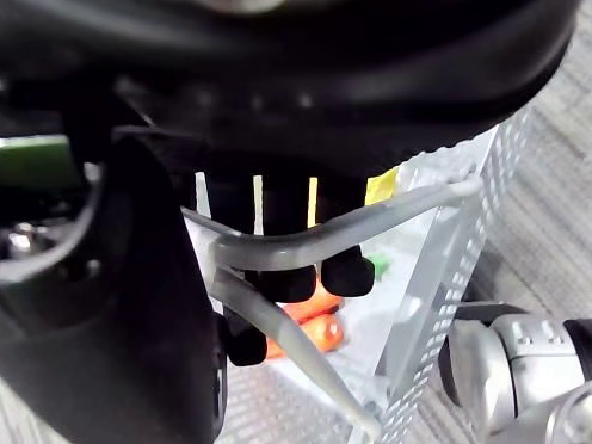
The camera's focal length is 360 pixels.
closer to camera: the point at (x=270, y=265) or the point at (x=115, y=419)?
the point at (x=115, y=419)
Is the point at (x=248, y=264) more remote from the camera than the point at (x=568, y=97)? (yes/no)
no
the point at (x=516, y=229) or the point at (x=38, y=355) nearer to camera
the point at (x=38, y=355)
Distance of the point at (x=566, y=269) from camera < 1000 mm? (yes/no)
yes
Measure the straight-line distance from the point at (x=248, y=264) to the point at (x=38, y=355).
56 mm
